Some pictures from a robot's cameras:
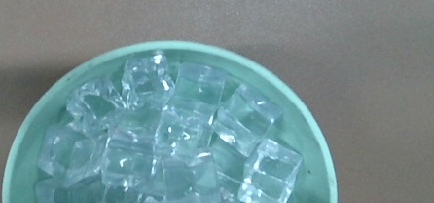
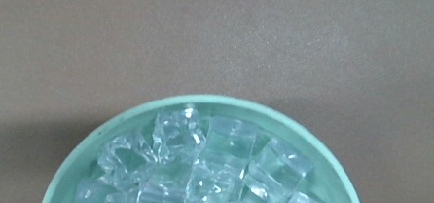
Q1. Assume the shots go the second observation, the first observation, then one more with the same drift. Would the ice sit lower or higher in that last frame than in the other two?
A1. higher

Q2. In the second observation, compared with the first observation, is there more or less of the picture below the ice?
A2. less

